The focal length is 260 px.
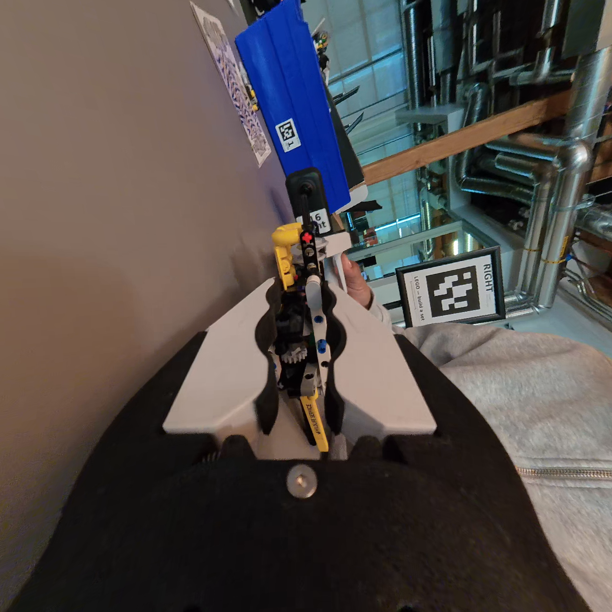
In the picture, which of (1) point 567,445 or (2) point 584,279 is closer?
(1) point 567,445

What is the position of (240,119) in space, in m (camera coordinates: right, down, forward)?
(-0.076, -0.217, 0.298)

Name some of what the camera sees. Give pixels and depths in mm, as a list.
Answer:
- lego build (299, 318): 152 mm
- grey bench (116, 199): 106 mm

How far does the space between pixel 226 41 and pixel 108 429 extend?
0.442 meters

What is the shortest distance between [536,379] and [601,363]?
75mm

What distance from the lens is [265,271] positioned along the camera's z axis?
0.823ft

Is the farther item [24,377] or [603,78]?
[603,78]

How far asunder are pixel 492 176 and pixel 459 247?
1.125m

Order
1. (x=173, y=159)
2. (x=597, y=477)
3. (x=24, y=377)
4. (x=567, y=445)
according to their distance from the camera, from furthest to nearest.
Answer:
1. (x=567, y=445)
2. (x=597, y=477)
3. (x=173, y=159)
4. (x=24, y=377)

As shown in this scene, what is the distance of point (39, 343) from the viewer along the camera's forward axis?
7.0 cm

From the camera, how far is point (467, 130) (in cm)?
242.2

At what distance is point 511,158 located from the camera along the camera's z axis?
2.589m

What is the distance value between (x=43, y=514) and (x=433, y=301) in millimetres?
955

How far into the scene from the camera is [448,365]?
374mm

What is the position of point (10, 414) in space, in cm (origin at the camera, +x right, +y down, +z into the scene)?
(-7.0, 2.6, 6.1)

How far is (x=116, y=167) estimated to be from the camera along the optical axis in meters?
0.110

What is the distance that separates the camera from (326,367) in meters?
0.162

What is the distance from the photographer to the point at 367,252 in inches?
161.72
